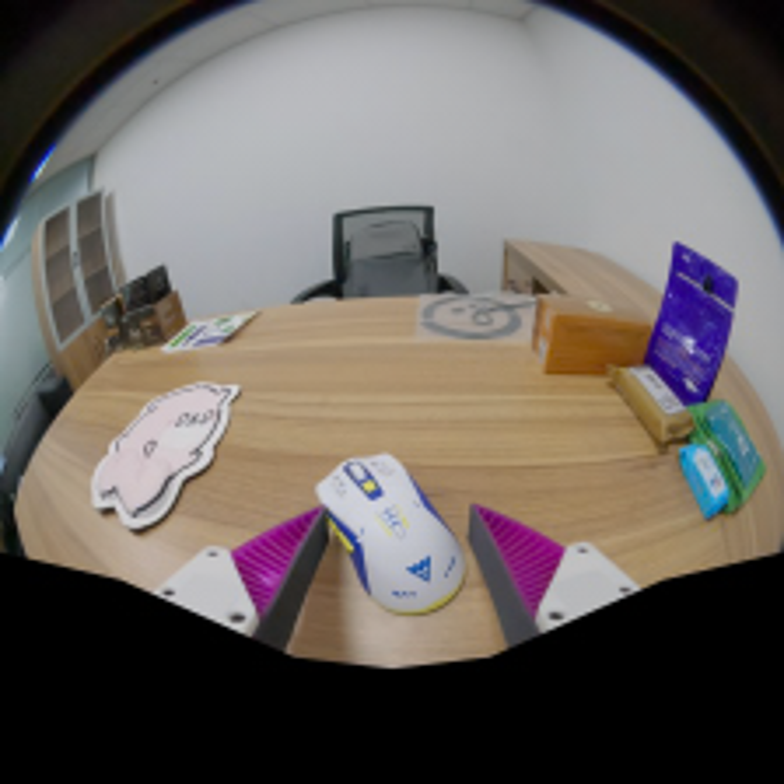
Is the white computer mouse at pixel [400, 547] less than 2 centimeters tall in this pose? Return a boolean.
false

